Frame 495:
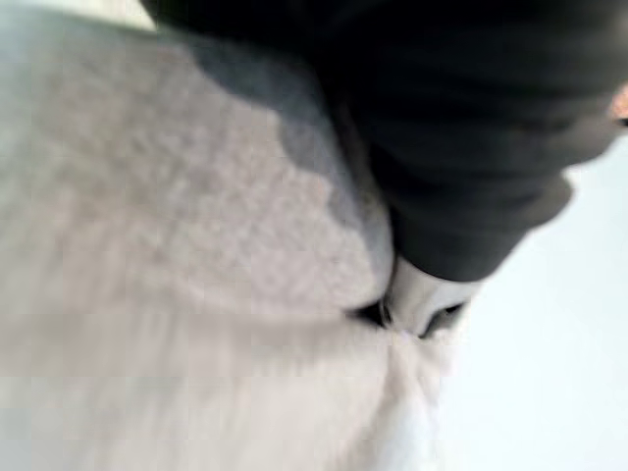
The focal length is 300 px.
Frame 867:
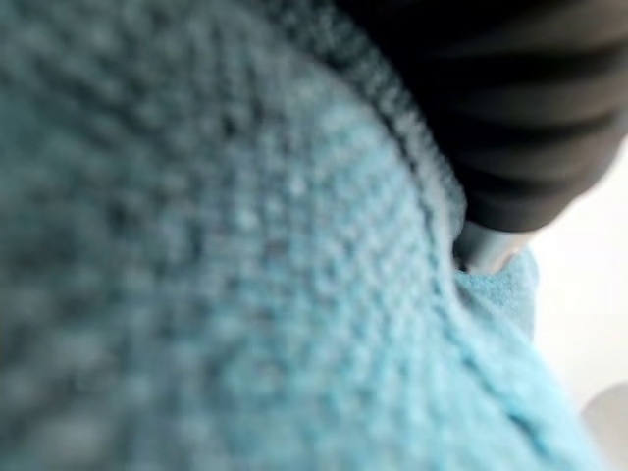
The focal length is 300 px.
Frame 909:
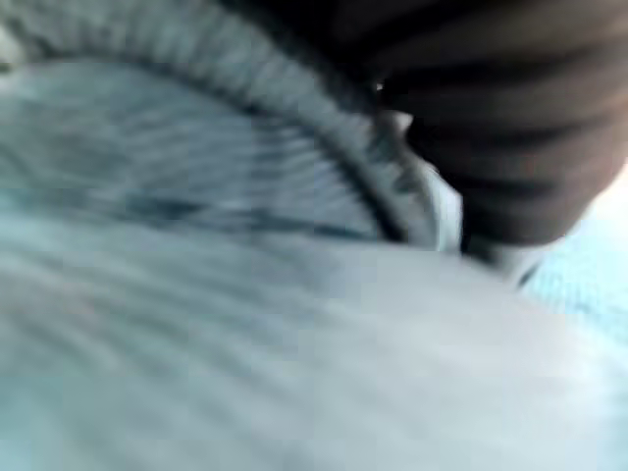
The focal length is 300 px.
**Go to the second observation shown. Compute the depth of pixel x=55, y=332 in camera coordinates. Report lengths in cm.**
3.6

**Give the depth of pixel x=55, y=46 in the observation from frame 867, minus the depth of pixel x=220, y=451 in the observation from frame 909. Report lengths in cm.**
-2.8

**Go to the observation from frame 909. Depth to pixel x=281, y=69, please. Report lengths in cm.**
9.7

